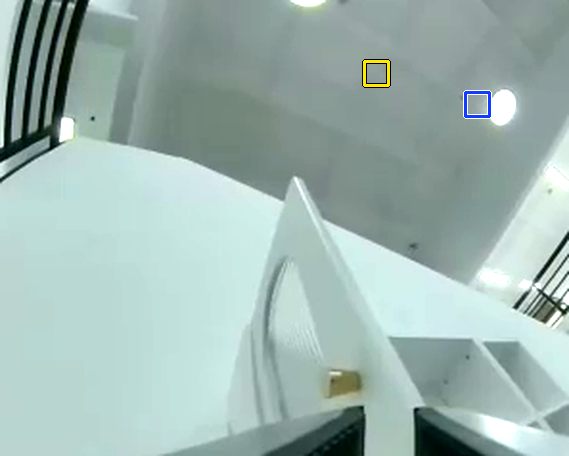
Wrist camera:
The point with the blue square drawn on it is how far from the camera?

around 14.4 feet

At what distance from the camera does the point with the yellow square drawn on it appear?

around 14.3 feet

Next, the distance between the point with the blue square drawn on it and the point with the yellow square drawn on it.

around 6.7 feet

